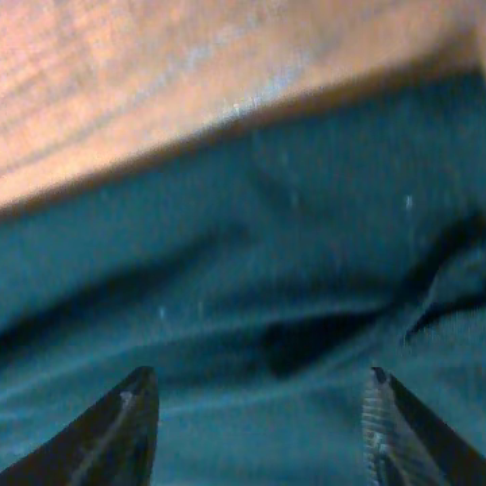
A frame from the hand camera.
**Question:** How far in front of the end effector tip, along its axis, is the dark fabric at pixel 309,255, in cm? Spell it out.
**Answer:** ten centimetres

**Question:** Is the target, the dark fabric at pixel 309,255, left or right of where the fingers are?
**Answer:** right

